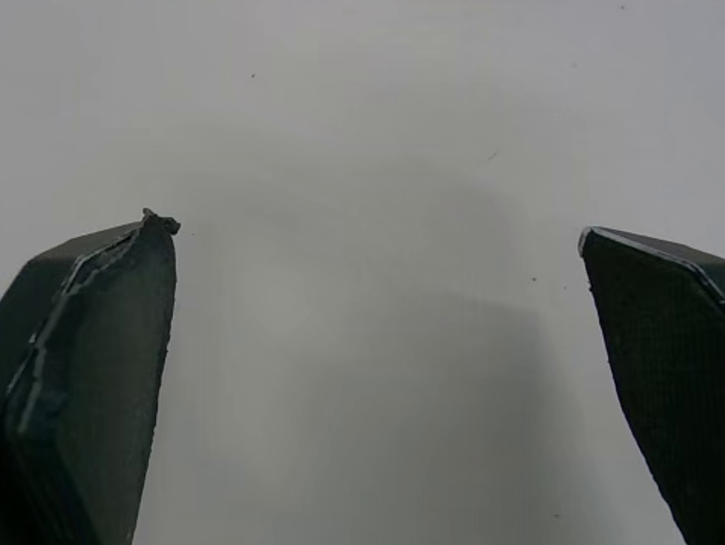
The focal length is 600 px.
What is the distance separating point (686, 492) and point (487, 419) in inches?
1.28

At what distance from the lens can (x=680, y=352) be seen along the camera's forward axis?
0.074 metres

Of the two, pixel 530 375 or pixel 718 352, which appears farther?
pixel 530 375

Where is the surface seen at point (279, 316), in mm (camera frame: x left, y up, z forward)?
(15, -8, 111)

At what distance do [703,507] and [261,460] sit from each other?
0.063 meters

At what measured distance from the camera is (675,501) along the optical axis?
0.075m

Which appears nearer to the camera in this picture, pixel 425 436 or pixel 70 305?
pixel 70 305

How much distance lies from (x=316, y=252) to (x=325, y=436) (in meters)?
0.035

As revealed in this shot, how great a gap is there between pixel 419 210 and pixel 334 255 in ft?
0.064

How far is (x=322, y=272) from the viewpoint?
115 millimetres

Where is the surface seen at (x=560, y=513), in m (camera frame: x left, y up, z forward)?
(-0.029, -0.035, 0.088)

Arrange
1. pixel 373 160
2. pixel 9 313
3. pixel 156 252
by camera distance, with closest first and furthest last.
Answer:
pixel 9 313 → pixel 156 252 → pixel 373 160

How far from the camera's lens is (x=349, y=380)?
0.106 metres

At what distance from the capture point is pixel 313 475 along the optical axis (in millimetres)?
98

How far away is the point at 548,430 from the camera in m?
0.096

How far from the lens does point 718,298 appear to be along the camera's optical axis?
0.068m

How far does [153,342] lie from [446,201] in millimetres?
64

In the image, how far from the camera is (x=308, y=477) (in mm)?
98

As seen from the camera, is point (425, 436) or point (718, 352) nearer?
point (718, 352)

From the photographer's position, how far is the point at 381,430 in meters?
0.101

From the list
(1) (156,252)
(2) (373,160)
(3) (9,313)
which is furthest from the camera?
(2) (373,160)

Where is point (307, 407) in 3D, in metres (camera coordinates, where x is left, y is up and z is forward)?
(0.010, -0.023, 0.103)
